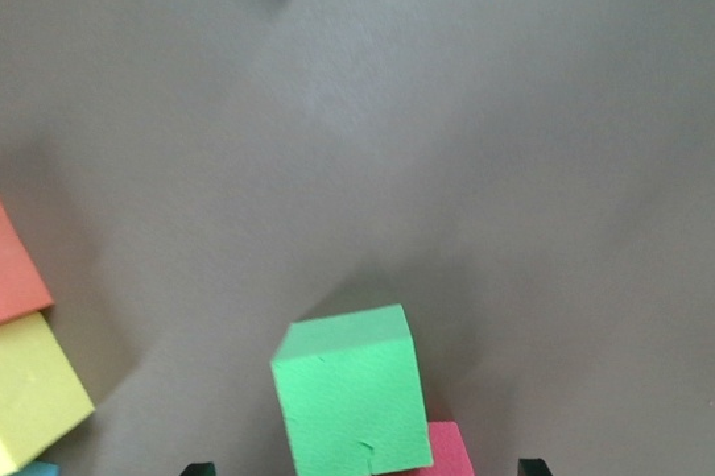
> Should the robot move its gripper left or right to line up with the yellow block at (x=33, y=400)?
Left.
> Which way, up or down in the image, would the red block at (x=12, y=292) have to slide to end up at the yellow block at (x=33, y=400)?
Down.
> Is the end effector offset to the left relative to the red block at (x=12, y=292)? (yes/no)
No.
